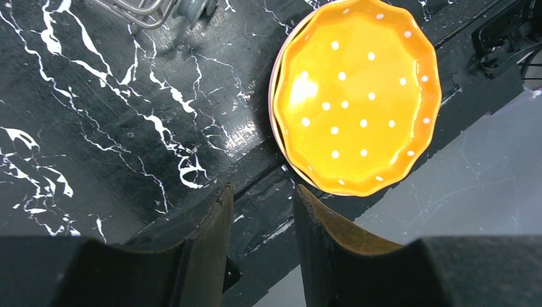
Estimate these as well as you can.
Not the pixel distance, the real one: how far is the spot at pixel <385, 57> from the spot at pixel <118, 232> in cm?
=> ~33.4 cm
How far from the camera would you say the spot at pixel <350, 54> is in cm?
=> ~27.8 cm
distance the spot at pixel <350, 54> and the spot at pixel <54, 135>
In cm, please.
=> ~29.3 cm
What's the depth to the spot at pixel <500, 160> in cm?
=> ~40.2 cm
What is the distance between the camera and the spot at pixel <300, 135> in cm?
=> ~27.4 cm
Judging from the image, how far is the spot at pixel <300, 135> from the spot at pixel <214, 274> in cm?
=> ~19.2 cm
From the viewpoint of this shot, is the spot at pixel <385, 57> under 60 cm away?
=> yes
